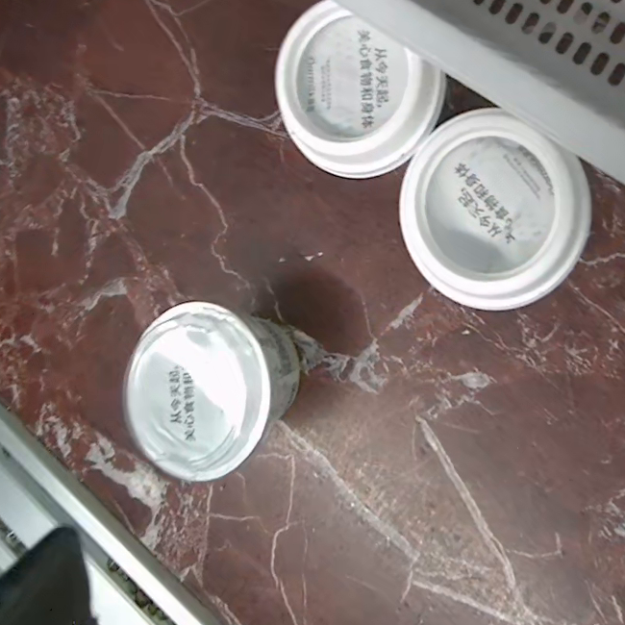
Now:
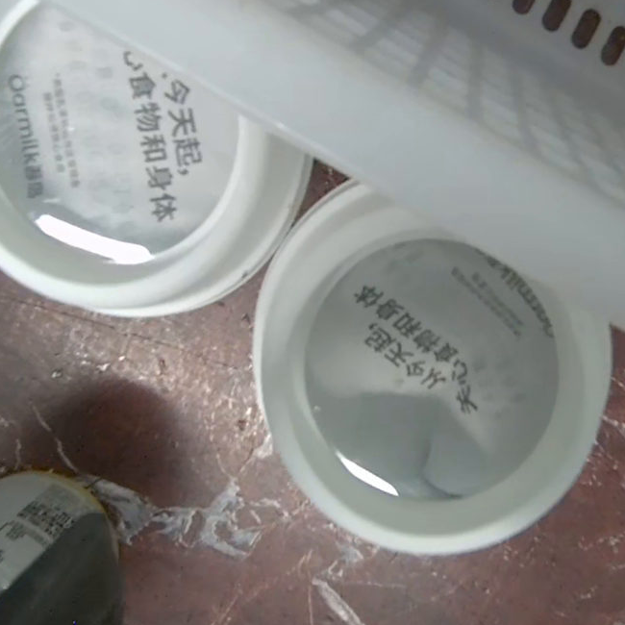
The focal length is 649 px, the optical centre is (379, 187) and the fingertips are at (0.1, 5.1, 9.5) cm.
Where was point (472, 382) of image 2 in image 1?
[513, 225]
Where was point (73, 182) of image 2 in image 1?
[328, 106]
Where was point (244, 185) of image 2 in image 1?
[405, 110]
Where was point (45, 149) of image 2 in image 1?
[318, 91]
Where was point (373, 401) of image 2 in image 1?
[457, 226]
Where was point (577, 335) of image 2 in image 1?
[568, 194]
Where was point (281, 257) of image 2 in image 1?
[417, 150]
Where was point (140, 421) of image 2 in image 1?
[325, 294]
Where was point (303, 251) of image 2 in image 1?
[429, 140]
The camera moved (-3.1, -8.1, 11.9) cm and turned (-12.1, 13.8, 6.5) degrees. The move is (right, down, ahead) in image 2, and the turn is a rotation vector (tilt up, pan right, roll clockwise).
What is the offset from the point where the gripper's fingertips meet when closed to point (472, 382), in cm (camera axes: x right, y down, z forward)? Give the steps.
Match in image 1: (513, 225)
Lens distortion: small
With the camera's turn undone = (513, 225) rotated by (12.1, -13.8, -6.5) degrees = (351, 81)
Disparity in y = 81 - 382 = -301 px
Pixels from centre = 81 - 187 = -106 px
Depth = (focal length * move down - pixels from centre * move ahead) / disparity = (649 * (-8.1) - (-106) * 11.9) / (-301) = (-5256.9 - (-1261.4)) / (-301) = -3995.5 / (-301) = 13.3 cm
Right of the camera ~ 1.9 cm
Down from the camera ~ 3.7 cm
Offset = (right, down, depth) - fingertips = (1.9, 3.7, 13.3) - (0.1, 5.1, 9.5) = (1.8, -1.4, 3.8) cm
Would closing now pinch that exact spot? no
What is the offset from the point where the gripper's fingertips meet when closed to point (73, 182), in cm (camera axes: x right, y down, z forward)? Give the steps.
Match in image 1: (328, 106)
Lens distortion: small
With the camera's turn undone = (328, 106) rotated by (12.1, -13.8, -6.5) degrees = (139, -31)
Disparity in y = -31 - 182 = -213 px
Pixels from centre = -31 - 187 = -218 px
Depth = (focal length * move down - pixels from centre * move ahead) / disparity = (649 * (-8.1) - (-218) * 11.9) / (-213) = (-5256.9 - (-2594.2)) / (-213) = -2662.7 / (-213) = 12.5 cm
Right of the camera = (x - centre x) * depth / focal length = (73 - 379) * 12.5 / 649 = -5.9 cm
Down from the camera = (y - centre y) * depth / focal length = (182 - 187) * 12.5 / 649 = -0.1 cm
Offset = (right, down, depth) - fingertips = (-5.9, -0.1, 12.5) - (0.1, 5.1, 9.5) = (-6.0, -5.2, 3.0) cm
Would closing now pinch that exact spot? no
